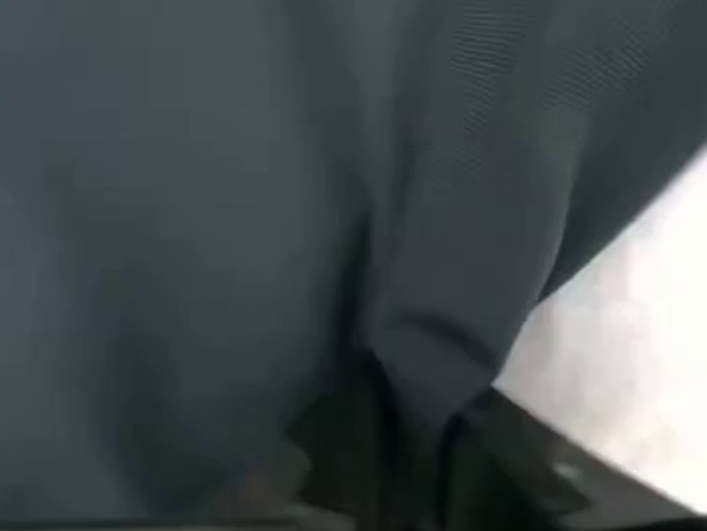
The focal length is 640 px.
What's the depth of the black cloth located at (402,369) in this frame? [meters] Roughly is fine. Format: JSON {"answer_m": 0.10}
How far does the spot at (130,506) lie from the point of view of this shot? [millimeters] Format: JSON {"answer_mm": 120}
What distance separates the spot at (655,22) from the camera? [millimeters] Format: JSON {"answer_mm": 97}
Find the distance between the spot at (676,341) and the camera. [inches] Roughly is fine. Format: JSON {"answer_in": 4}
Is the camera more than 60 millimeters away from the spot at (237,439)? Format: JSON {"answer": true}
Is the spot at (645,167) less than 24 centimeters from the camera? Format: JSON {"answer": true}
